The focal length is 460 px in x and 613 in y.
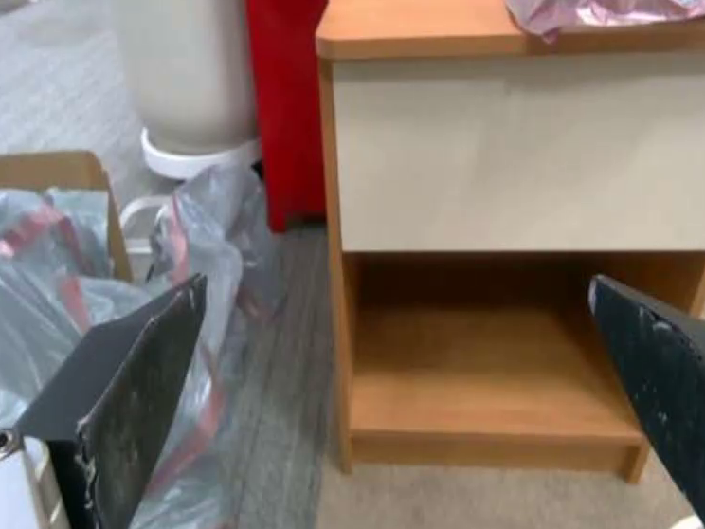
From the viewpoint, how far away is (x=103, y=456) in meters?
0.08

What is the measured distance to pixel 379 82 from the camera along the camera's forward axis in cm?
39.2

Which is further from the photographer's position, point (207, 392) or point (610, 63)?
point (207, 392)

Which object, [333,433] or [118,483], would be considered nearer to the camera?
[118,483]

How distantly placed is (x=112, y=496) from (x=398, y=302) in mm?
684

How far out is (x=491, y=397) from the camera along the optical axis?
625 millimetres

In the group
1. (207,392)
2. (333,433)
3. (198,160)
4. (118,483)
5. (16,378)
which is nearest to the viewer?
(118,483)

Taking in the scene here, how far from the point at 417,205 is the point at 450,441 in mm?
286

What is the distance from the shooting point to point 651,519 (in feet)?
1.88

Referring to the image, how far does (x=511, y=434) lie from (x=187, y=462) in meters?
0.39

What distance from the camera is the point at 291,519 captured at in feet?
1.96

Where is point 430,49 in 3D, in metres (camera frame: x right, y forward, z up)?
(0.063, 0.373, 0.129)

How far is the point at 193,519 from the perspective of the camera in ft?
1.65

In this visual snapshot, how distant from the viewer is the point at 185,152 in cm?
107.8

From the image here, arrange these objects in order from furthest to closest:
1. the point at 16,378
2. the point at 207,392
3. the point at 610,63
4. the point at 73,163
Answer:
the point at 73,163
the point at 207,392
the point at 16,378
the point at 610,63

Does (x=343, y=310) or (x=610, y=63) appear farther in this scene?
(x=343, y=310)

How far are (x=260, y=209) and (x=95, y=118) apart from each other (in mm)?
873

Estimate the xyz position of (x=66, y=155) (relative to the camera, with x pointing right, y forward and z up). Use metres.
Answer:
(-0.492, 0.797, 0.141)

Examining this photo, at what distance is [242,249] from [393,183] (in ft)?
1.43

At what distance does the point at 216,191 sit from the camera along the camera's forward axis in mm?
881

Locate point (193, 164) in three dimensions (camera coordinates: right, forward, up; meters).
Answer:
(-0.366, 1.072, 0.173)

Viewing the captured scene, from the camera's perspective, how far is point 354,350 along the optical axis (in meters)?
0.69

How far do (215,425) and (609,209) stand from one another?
44.8 centimetres
